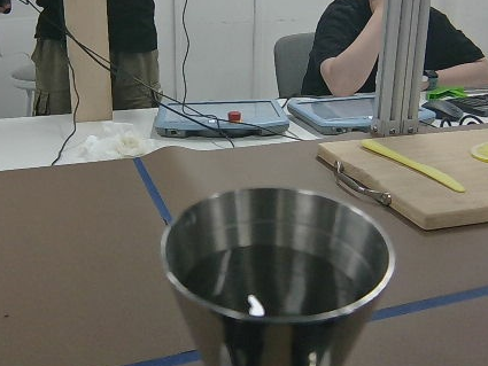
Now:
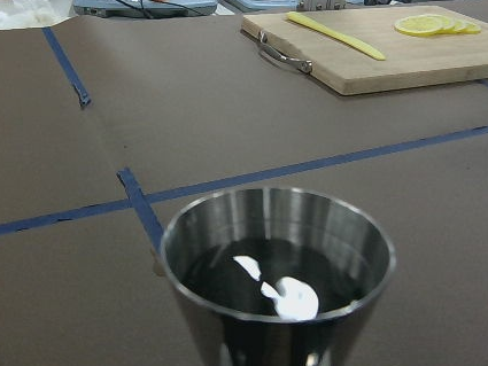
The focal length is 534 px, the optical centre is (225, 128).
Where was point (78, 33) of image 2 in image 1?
[167, 165]
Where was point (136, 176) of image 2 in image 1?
hidden
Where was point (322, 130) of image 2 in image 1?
[406, 269]
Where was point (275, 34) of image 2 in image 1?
[351, 164]
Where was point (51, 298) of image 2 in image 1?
out of view
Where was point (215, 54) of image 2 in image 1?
[294, 184]
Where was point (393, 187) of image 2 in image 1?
[485, 337]
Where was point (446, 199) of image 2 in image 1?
out of view
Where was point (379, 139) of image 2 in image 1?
[466, 280]
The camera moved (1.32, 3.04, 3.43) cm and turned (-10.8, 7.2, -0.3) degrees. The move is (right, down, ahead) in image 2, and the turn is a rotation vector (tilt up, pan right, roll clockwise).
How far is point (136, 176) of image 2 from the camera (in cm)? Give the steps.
Match in image 1: hidden, so can't triangulate
Depth ≈ 36.6 cm
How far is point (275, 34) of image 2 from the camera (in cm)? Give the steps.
Match in image 1: (351, 164)
Lens distortion: small
Without the rotation = (351, 164) rotated by (10.8, -7.2, 0.3) degrees = (282, 64)
Disparity in y = 64 − 34 = 30 px
Pixels from centre = 64 − 128 = -64 px
Depth = (focal length × move down − pixels from centre × move ahead) ÷ disparity = (534 × 3.04 − (-64) × 3.43) ÷ 30 = (1623.36 − (-219.52)) ÷ 30 = 1842.88 ÷ 30 = 61.4 cm
